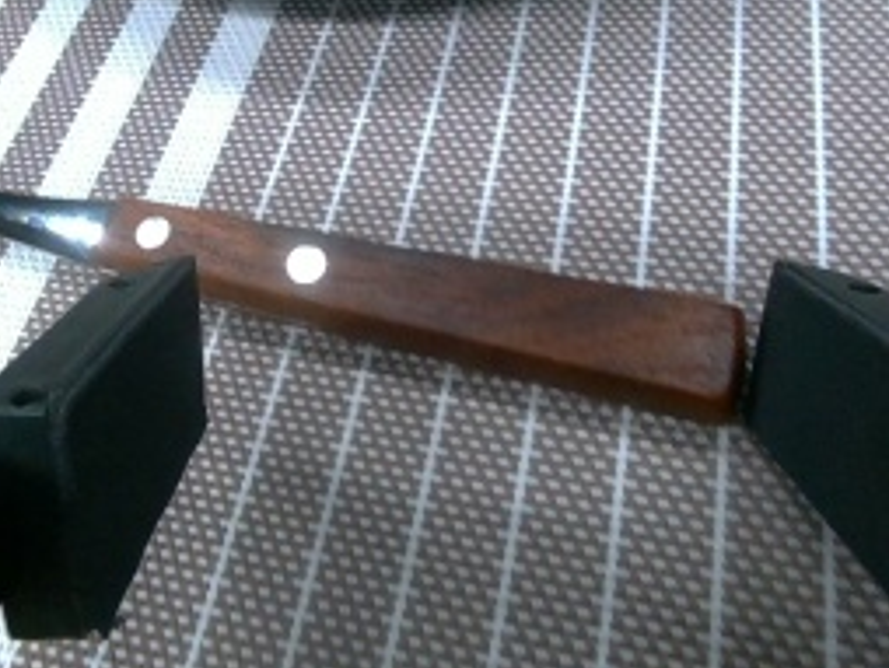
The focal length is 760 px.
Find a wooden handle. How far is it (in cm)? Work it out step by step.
Position in the image: (610, 340)
Edge pixels: (412, 347), (434, 252)
Size in pixels = √((434 − 412)² + (347 − 252)²) = 98 px
True size ≈ 1.4 cm
Depth = focal length × true size / size in pixels = 760 × 1.4 / 98 = 10.9 cm
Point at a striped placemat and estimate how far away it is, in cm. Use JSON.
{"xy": [806, 68], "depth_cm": 12.8}
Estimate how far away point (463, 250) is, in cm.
12.2
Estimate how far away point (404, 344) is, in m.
0.111
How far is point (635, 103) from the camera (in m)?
0.130
